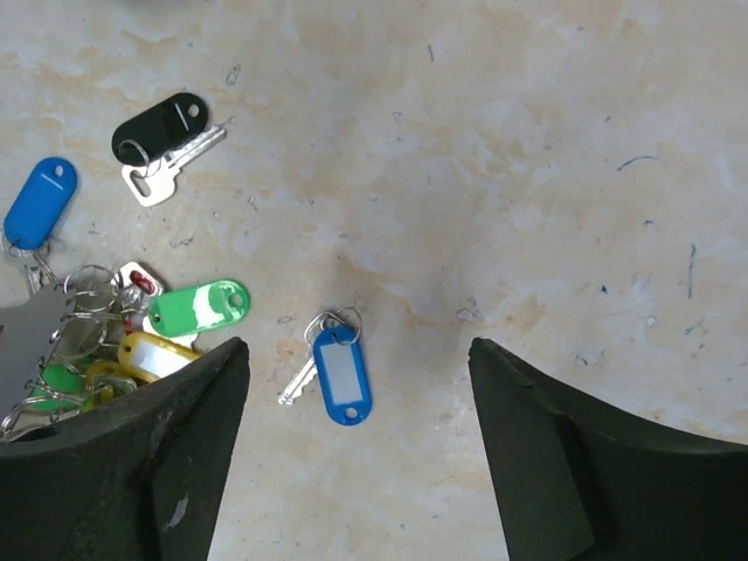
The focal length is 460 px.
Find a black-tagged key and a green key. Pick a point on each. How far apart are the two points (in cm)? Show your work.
Black-tagged key: at (178, 119), depth ≈ 21.1 cm
Green key: at (216, 304), depth ≈ 21.8 cm
Gap in the image plane ≈ 8.7 cm
Depth gap = 21.8 - 21.1 = 0.7 cm
Straight-line distance = sqrt(gap in the image plane^2 + depth gap^2) = sqrt(8.7^2 + 0.7^2) = 8.7 cm
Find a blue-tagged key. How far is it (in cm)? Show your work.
Position in the image: (35, 213)
Edges: (15, 247), (65, 161)
Apparent span = sqrt((65 - 15)^2 + (247 - 161)^2) = 99 px
True span ≈ 4.9 cm
Depth = focal length * true span / apparent span = 460 * 4.9 / 99 = 22.8 cm
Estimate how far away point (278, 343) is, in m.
0.222
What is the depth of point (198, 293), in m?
0.217
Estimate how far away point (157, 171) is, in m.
0.215
